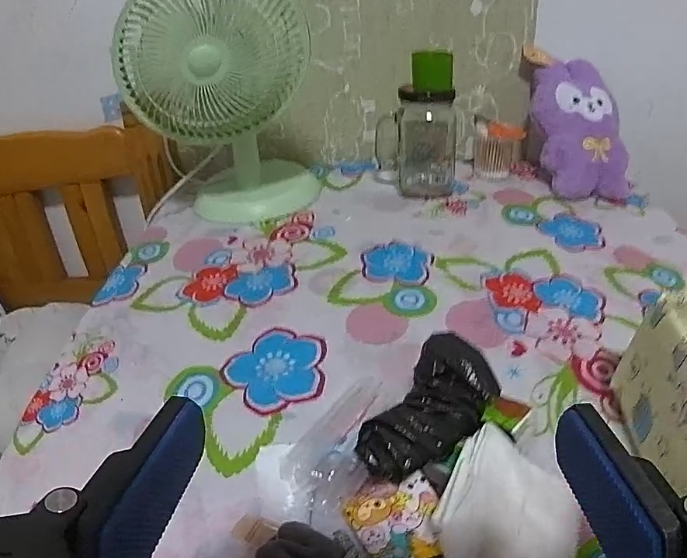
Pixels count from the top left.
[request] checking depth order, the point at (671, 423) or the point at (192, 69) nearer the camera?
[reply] the point at (671, 423)
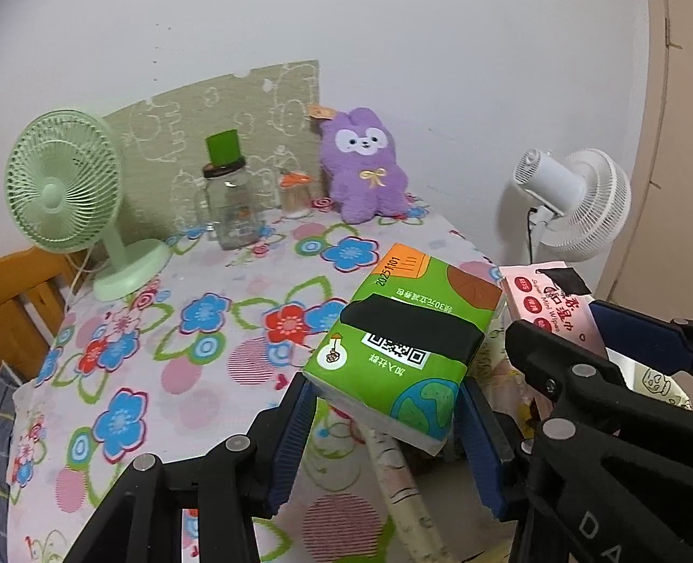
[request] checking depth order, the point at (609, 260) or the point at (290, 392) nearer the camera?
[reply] the point at (290, 392)
